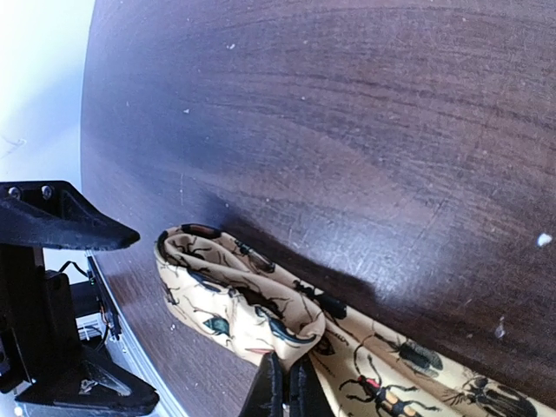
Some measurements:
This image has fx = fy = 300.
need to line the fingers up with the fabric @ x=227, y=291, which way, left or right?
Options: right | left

left

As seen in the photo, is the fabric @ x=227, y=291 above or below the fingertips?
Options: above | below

above

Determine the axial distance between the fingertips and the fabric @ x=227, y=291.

0.015 meters

